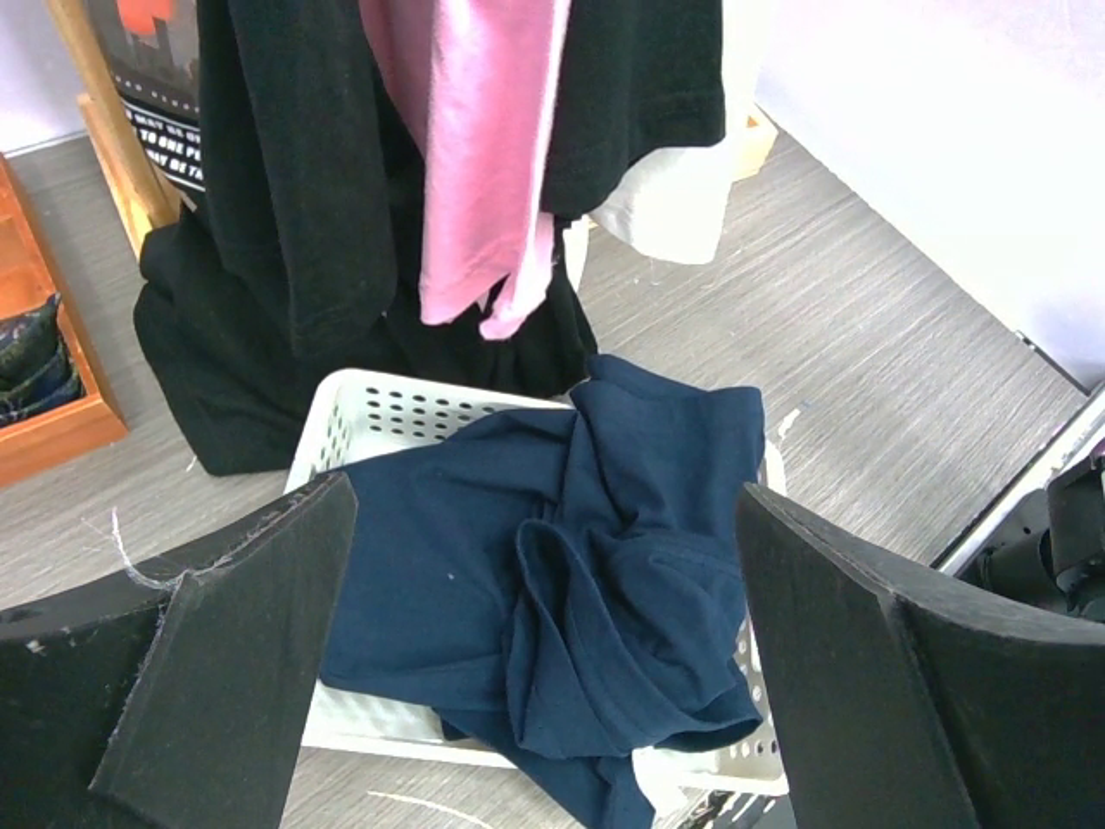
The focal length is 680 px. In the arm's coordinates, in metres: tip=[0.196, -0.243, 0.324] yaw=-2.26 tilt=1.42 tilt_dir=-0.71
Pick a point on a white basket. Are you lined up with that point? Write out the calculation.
White basket: pixel (372, 406)
Going straight down, the gripper lands at: (472, 679)
Error right in the picture ≈ -0.075 m
Error up in the picture ≈ 0.170 m
Picture right, in the arm's axes = (cos(yaw), sin(yaw)) = (cos(-2.26), sin(-2.26)) = (-0.636, -0.772)
Picture up, in the arm's axes = (-sin(yaw), cos(yaw)) = (0.772, -0.636)
Move = error right × picture right + error up × picture up = -0.075 × (-0.636, -0.772) + 0.170 × (0.772, -0.636) = (0.179, -0.050) m
New position = tip + move = (0.196, -0.243) + (0.179, -0.050) = (0.375, -0.293) m
Distance to move = √(0.179² + (-0.050)²) = 0.186 m
Lined up (within 0.02 m)? 0.186 ≥ 0.02, so no
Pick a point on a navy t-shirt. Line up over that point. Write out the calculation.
Navy t-shirt: pixel (570, 570)
Going straight down, the gripper lands at: (472, 679)
Error right in the picture ≈ 0.045 m
Error up in the picture ≈ 0.050 m
Picture right, in the arm's axes = (cos(yaw), sin(yaw)) = (cos(-2.26), sin(-2.26)) = (-0.636, -0.772)
Picture up, in the arm's axes = (-sin(yaw), cos(yaw)) = (0.772, -0.636)
Move = error right × picture right + error up × picture up = 0.045 × (-0.636, -0.772) + 0.050 × (0.772, -0.636) = (0.010, -0.067) m
New position = tip + move = (0.196, -0.243) + (0.010, -0.067) = (0.206, -0.310) m
Distance to move = √(0.010² + (-0.067)²) = 0.068 m
Lined up before moving (within 0.02 m)? 0.068 ≥ 0.02, so no
